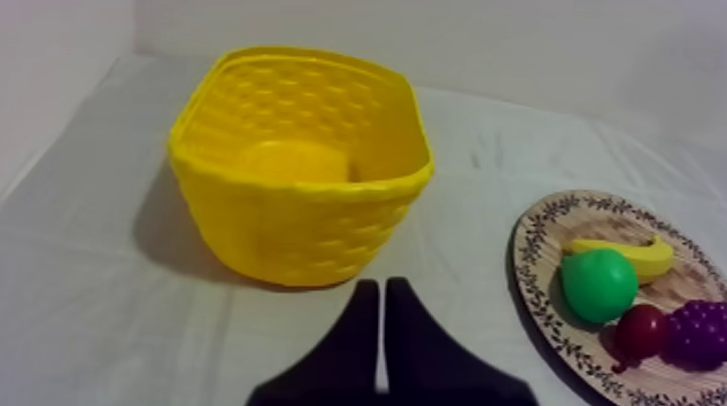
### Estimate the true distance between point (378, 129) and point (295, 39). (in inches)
11.1 in or so.

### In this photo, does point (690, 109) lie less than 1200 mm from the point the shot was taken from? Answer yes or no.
Yes

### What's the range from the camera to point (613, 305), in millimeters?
327 mm, roughly.

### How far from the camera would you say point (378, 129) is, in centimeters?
Around 46.2 cm.

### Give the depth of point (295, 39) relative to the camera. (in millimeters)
It's about 648 mm away.

